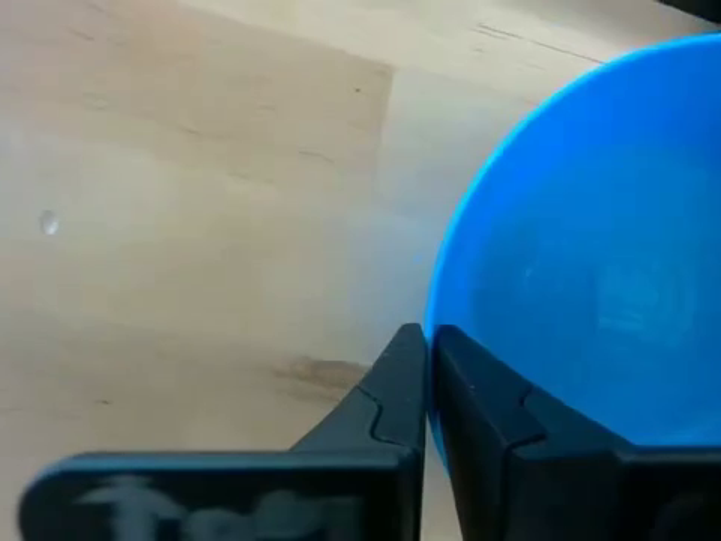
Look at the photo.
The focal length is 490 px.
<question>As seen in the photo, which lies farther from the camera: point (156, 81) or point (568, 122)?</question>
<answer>Point (156, 81).</answer>
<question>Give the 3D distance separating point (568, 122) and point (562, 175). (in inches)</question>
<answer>0.7 in.</answer>
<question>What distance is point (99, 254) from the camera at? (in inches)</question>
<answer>5.2 in.</answer>
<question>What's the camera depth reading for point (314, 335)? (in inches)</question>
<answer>5.5 in.</answer>
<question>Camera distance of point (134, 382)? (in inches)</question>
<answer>5.2 in.</answer>
